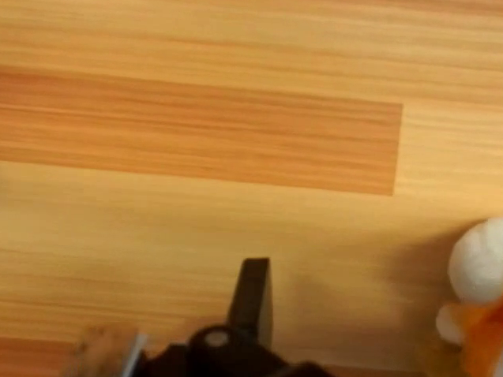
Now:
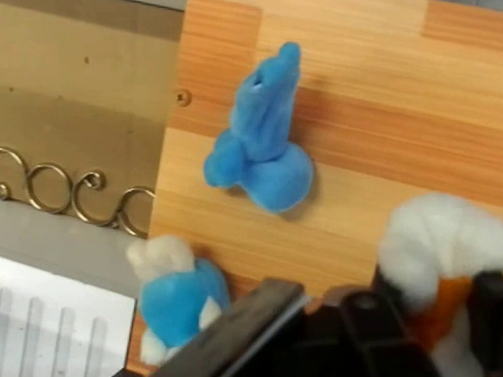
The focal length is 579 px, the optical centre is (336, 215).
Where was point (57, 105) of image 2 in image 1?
out of view
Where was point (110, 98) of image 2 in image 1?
out of view
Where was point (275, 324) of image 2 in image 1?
on the gripper
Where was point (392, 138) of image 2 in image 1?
[36, 109]
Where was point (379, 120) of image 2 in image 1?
[14, 88]
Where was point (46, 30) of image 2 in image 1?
out of view
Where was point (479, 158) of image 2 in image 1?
[150, 121]
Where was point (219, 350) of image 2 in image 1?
on the gripper
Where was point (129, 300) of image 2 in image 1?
out of view
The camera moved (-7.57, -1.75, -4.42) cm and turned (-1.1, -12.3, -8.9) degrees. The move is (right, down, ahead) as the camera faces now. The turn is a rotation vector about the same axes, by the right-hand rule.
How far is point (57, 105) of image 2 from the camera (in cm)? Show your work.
Match in image 1: out of view, so can't triangulate
Estimated depth ≈ 39.3 cm
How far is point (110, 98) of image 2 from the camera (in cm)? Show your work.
Match in image 1: out of view, so can't triangulate
Estimated depth ≈ 38.4 cm
